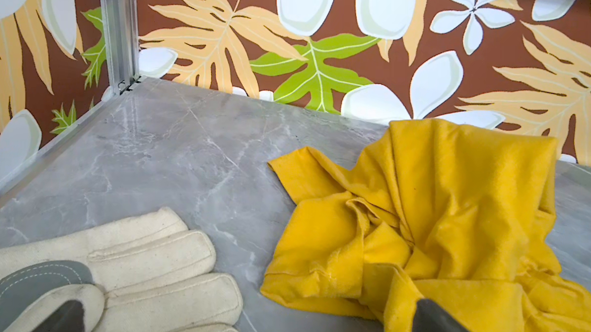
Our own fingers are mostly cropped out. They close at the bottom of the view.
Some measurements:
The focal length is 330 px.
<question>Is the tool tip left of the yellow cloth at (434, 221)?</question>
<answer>Yes.</answer>
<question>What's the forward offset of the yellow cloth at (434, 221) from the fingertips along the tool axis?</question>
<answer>About 0.124 m.</answer>
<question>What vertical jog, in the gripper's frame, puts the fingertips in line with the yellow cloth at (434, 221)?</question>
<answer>Down: 0.073 m.</answer>
